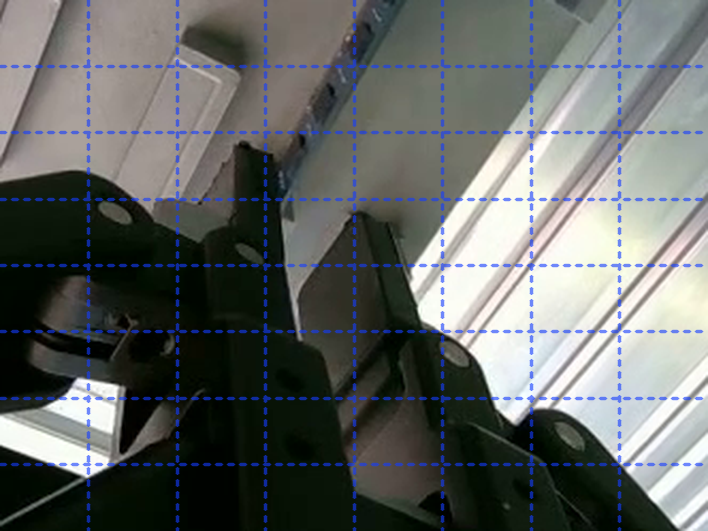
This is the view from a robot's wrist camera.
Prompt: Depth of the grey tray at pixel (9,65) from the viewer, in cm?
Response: 20.5 cm.

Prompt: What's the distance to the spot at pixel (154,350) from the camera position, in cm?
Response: 11.1 cm.

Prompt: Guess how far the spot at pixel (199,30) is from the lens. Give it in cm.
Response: 21.5 cm.

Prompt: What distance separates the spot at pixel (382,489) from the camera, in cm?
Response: 11.8 cm.

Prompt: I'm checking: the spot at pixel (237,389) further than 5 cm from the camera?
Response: Yes.

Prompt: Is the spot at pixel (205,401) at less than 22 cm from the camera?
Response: Yes.

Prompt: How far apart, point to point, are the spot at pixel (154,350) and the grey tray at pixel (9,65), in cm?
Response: 12.8 cm.

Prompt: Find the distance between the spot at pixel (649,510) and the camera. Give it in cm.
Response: 12.0 cm.

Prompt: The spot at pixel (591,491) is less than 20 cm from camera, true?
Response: Yes.

